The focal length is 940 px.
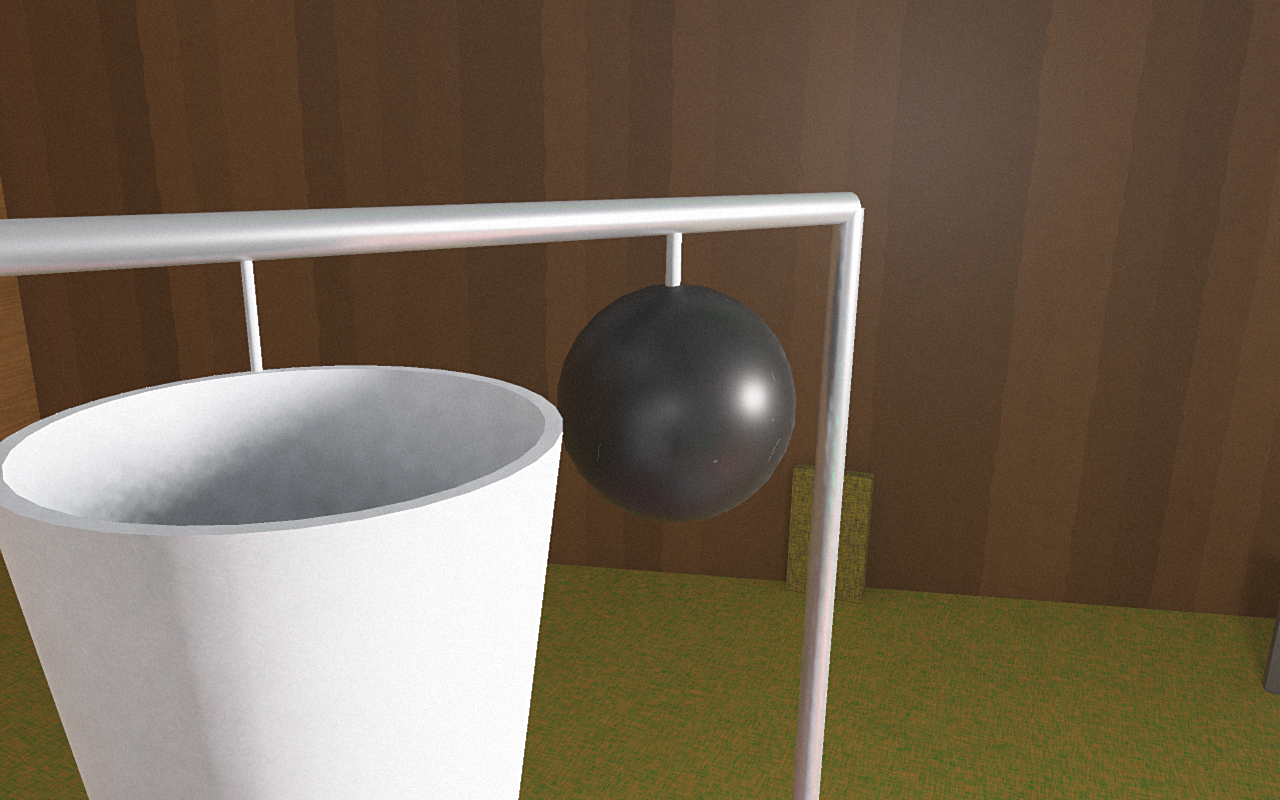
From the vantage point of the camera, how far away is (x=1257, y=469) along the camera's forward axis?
8.641ft

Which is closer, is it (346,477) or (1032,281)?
(346,477)

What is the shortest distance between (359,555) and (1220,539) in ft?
10.23

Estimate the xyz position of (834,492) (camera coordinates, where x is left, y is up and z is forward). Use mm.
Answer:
(-65, -31, 311)

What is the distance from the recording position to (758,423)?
0.24 m

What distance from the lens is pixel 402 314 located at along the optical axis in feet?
9.42

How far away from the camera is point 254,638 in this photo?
11.9 centimetres

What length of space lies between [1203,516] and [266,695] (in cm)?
307.4

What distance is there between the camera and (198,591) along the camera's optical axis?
11.6 centimetres

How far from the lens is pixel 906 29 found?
8.083ft

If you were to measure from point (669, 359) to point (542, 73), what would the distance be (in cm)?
257.2

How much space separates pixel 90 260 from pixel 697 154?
2.56 m

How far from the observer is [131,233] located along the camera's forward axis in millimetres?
168

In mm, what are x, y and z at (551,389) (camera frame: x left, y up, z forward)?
(271, 32, 2867)

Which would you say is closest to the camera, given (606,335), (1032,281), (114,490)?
(114,490)

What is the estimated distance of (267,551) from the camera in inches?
4.54

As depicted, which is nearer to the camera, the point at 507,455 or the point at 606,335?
the point at 507,455

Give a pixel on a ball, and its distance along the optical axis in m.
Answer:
(676, 402), 0.231 m
